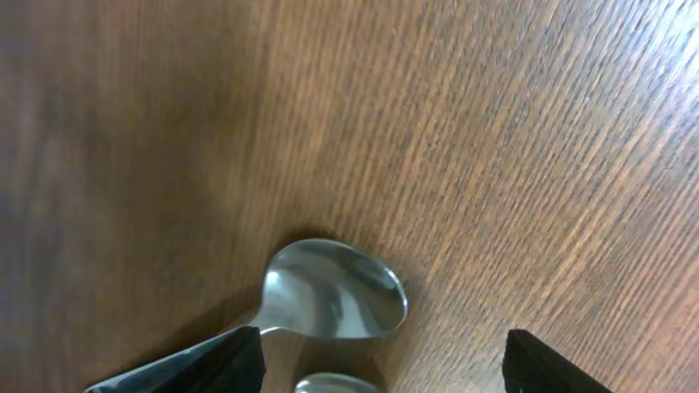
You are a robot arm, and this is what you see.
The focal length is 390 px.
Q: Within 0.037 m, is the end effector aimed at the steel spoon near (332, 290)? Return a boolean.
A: true
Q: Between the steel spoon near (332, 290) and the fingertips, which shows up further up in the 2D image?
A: The steel spoon near (332, 290) is further up in the 2D image.
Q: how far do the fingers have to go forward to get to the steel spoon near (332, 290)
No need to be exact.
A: 4 cm from the fingertips.
